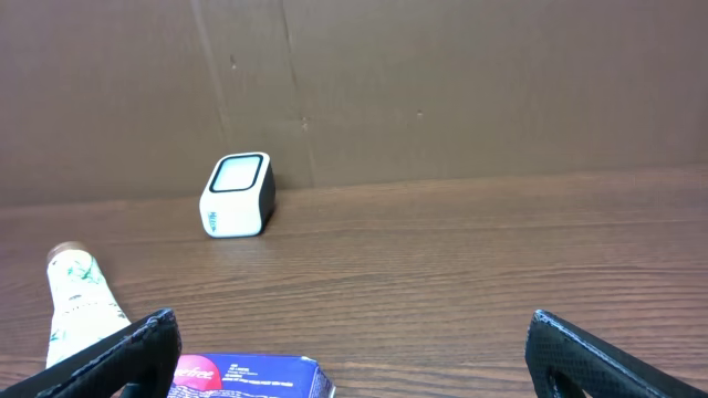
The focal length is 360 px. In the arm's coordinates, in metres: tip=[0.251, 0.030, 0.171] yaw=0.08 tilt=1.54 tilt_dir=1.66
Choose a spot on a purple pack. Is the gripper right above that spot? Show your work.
Purple pack: at (212, 375)
Where the gripper would land: below the picture
Gap right in the picture ≈ -0.106 m
Gap up in the picture ≈ 0.088 m
Picture right, in the arm's axes = (cos(yaw), sin(yaw)) = (cos(0.08), sin(0.08)) = (0.997, 0.080)
Picture up, in the arm's axes = (-sin(yaw), cos(yaw)) = (-0.080, 0.997)
Move = gap right × picture right + gap up × picture up = -0.106 × (0.997, 0.080) + 0.088 × (-0.080, 0.997) = (-0.113, 0.079) m
Target = tip + move = (0.251, 0.030) + (-0.113, 0.079) = (0.138, 0.109) m
Length of the move = √((-0.113)² + 0.079²) = 0.138 m
Lined up (within 0.02 m)? 0.138 ≥ 0.02, so no
